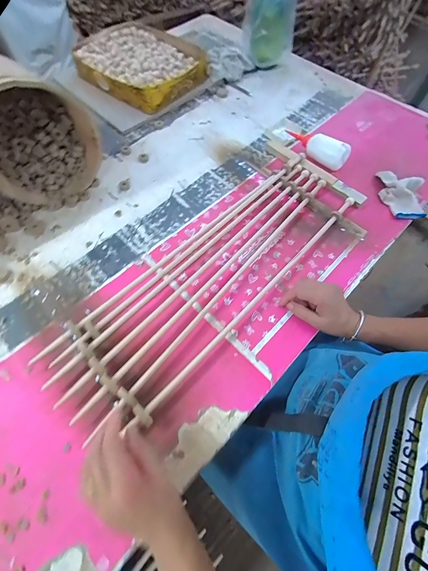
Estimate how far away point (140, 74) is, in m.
0.799
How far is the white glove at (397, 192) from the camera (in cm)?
61.6
